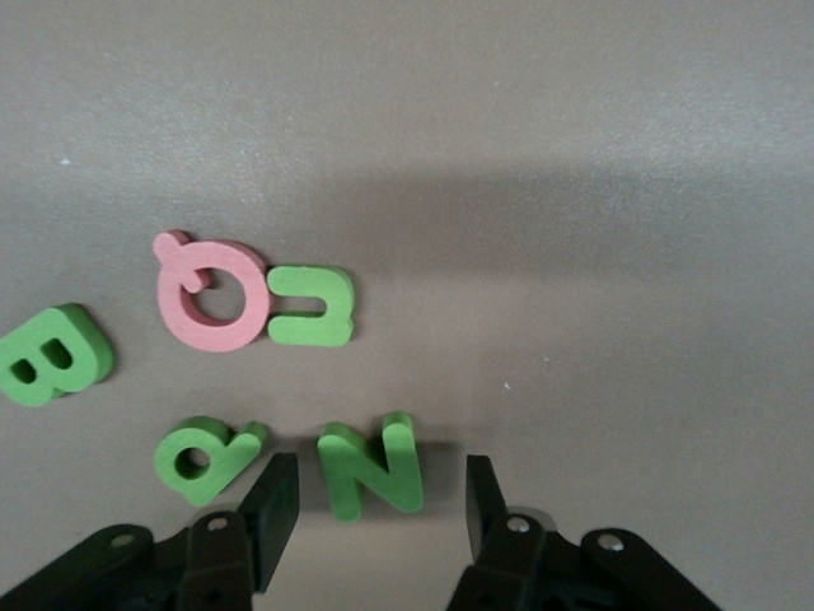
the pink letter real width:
3 cm
